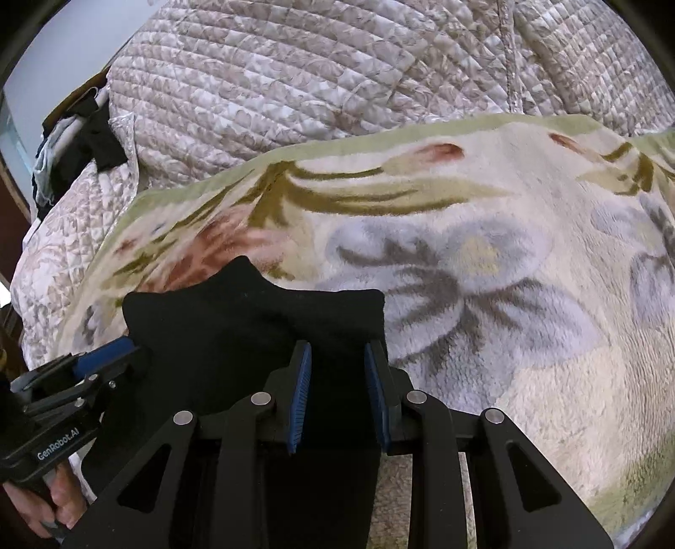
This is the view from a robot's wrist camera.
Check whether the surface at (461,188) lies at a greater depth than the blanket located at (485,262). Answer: yes
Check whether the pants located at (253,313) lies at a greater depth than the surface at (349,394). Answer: yes
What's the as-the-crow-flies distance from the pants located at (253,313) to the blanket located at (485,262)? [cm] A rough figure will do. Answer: That's roughly 15 cm.
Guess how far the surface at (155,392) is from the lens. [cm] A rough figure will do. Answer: Its depth is about 12 cm.
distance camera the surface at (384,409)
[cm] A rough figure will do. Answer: Approximately 7 cm.
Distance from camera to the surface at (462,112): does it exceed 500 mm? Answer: no
